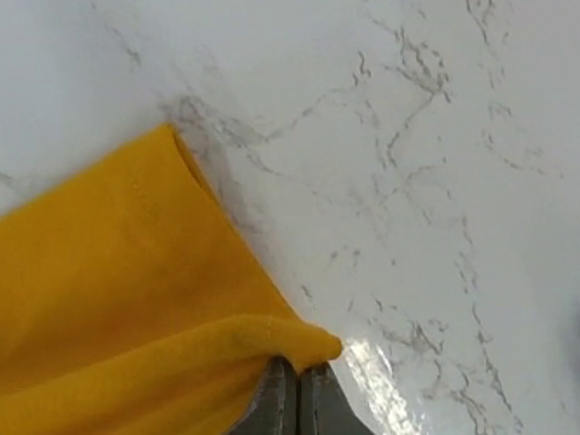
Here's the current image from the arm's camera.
How far do you reckon pixel column 436, row 395 is from pixel column 424, row 204?
A) 5.5 centimeters B) 10.9 centimeters

A

Pixel column 387, row 232 closer than 30 centimeters to the lens?
A) No B) Yes

B

Report the depth value at pixel column 429, row 298.
A) 19.4 centimeters B) 9.4 centimeters

A

How far off is pixel column 161, row 324 from pixel column 429, row 298?
A) 7.6 centimeters B) 3.7 centimeters

A

Camera distance of pixel column 479, row 326?
A) 31.8 centimeters B) 19.4 centimeters

B

